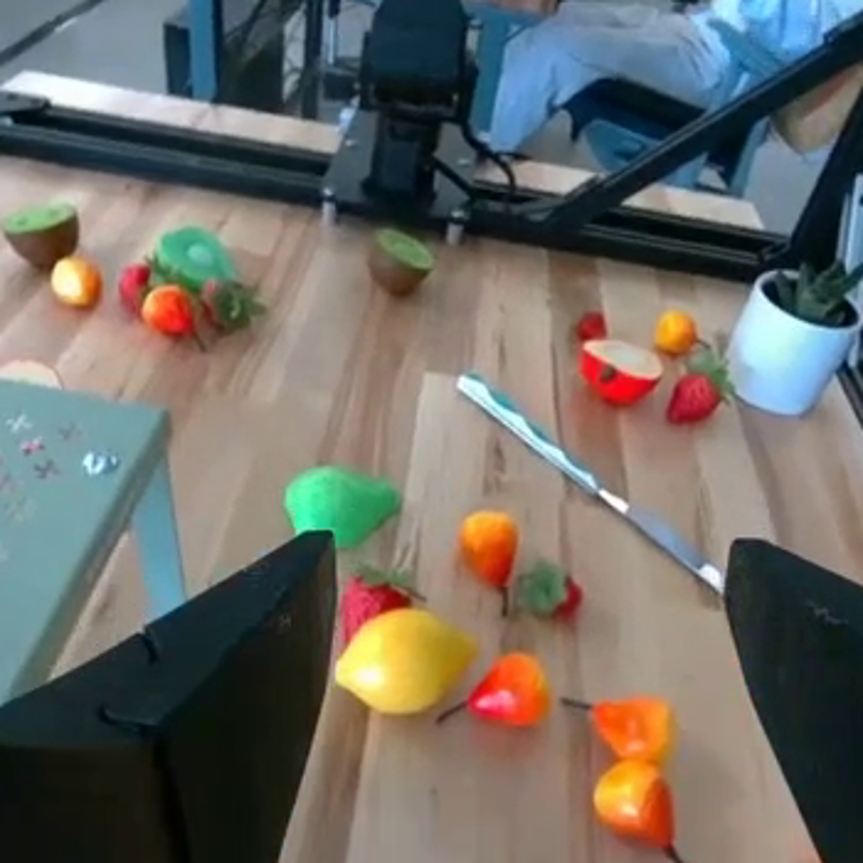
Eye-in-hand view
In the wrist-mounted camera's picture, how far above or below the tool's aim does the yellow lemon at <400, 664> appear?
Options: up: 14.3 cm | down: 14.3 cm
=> down: 14.3 cm
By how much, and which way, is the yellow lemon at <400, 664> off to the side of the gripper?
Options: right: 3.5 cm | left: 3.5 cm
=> left: 3.5 cm
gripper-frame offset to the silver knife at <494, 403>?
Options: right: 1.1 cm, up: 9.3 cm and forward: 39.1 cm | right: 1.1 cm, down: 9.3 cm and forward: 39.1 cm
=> right: 1.1 cm, down: 9.3 cm and forward: 39.1 cm
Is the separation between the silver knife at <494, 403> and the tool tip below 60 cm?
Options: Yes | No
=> Yes
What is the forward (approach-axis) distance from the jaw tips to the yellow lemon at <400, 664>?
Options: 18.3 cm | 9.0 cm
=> 18.3 cm
